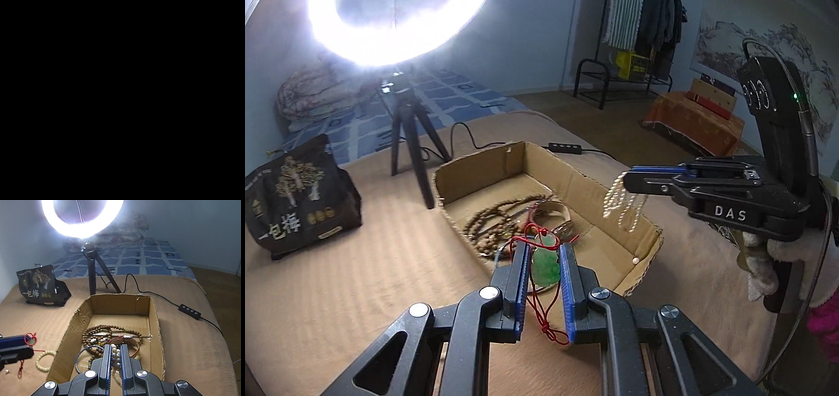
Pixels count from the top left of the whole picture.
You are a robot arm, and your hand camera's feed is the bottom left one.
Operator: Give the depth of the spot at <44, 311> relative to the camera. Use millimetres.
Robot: 413 mm.
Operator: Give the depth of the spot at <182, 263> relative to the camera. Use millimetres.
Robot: 725 mm.
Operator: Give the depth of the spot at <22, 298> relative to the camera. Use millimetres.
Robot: 523 mm.
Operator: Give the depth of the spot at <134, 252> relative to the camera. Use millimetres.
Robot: 934 mm.
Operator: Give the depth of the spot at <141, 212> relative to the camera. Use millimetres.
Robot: 1252 mm.
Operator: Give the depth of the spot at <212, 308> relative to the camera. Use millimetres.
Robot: 860 mm.
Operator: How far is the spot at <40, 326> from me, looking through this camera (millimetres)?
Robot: 348 mm or so.
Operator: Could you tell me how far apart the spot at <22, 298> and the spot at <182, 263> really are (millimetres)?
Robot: That's roughly 911 mm.
